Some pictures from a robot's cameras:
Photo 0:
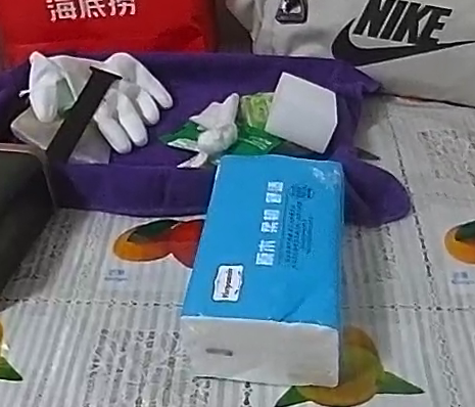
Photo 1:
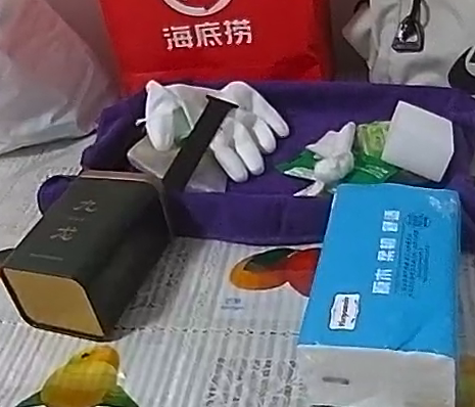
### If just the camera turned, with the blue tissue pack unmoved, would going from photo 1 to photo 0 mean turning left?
No.

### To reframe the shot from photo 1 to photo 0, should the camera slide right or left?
Right.

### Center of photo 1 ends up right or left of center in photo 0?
Left.

